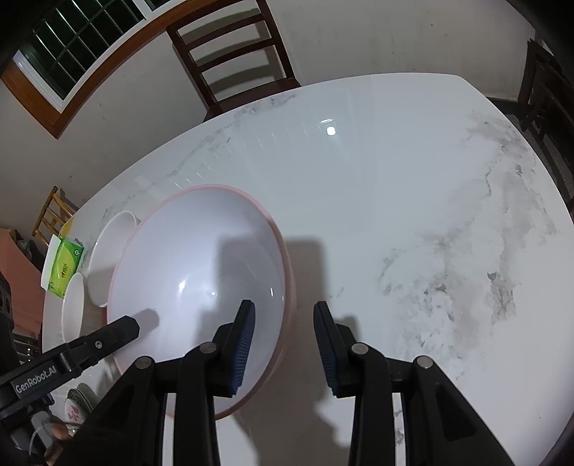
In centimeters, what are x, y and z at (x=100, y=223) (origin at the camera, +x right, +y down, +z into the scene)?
(-39.9, -5.5, 35.7)

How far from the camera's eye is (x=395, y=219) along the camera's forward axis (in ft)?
0.579

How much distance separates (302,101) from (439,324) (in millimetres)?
338

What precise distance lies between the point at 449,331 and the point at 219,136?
0.385 meters

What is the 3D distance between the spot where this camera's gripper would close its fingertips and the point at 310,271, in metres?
0.060

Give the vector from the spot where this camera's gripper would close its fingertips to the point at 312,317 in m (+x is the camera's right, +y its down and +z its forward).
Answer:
(0.022, 0.018, 0.038)

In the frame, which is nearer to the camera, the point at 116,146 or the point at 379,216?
the point at 379,216

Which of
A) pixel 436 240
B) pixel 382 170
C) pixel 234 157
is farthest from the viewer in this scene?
pixel 234 157

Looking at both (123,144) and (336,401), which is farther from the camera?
(123,144)

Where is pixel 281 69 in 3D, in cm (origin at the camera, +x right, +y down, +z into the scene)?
(-0.8, -74.7, 69.6)

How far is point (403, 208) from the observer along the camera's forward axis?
177 millimetres

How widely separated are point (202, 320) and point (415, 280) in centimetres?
18.1

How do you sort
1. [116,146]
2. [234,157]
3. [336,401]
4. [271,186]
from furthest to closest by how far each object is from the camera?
[116,146], [234,157], [271,186], [336,401]

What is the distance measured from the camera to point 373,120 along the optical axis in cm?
23.0

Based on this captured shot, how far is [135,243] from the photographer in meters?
0.150

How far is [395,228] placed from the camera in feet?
0.568

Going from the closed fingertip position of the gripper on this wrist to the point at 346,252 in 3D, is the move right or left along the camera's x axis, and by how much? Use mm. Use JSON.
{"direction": "right", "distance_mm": 52}

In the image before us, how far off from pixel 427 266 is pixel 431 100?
0.268 m

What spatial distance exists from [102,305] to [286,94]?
0.402 metres

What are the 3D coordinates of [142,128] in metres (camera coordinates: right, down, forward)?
(-0.670, -0.573, 0.784)

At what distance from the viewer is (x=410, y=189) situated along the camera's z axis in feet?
0.595

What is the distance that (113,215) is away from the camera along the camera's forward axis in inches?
13.51

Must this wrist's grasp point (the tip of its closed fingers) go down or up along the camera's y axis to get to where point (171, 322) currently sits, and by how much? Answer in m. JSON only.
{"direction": "down", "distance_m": 0.027}

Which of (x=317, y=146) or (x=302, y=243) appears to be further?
(x=317, y=146)

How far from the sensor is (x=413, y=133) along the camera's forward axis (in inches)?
8.09

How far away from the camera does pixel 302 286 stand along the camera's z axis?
0.179 m

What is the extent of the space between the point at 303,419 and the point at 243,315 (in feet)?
0.372
